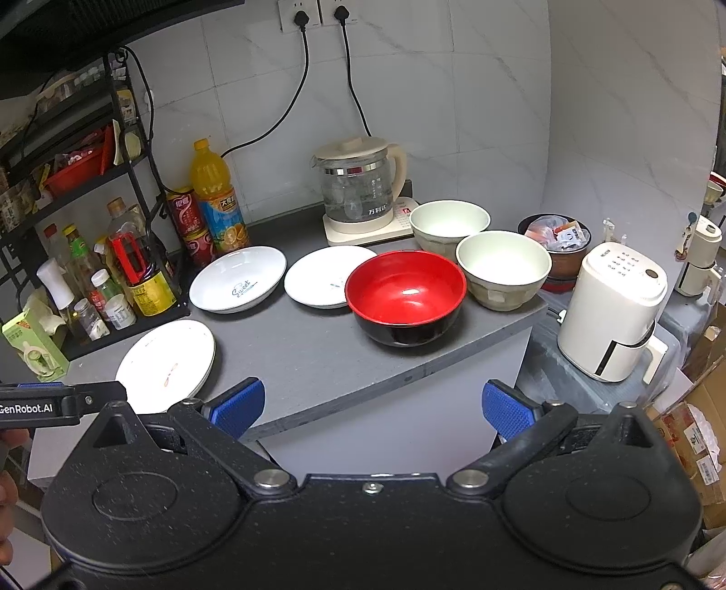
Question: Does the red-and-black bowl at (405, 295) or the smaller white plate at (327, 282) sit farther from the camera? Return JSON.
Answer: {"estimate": "smaller white plate"}

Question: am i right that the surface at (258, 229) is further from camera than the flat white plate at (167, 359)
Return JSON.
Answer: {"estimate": true}

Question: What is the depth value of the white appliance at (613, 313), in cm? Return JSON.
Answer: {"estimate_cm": 52}

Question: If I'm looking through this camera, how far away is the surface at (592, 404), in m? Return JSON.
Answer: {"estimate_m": 0.59}

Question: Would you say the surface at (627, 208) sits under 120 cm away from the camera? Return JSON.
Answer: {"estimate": true}

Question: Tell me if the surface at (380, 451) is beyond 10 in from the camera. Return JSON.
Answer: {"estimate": true}

